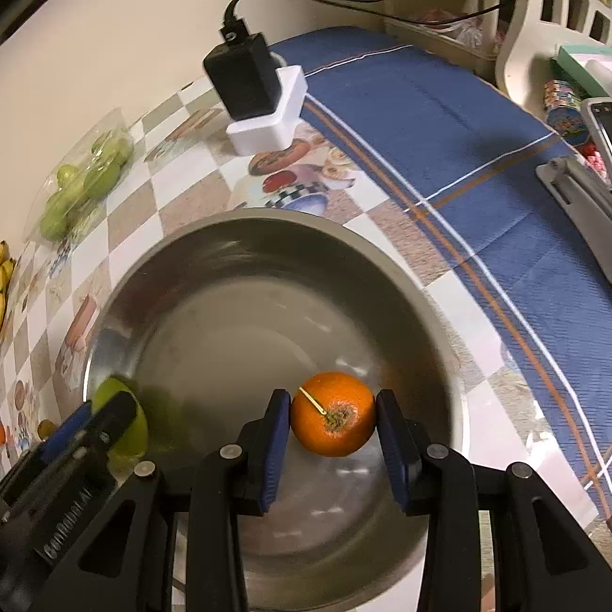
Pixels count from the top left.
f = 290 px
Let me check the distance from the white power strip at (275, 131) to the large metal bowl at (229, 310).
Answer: They're about 14.3 cm apart.
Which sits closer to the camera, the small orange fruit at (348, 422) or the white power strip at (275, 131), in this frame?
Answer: The closer one is the small orange fruit.
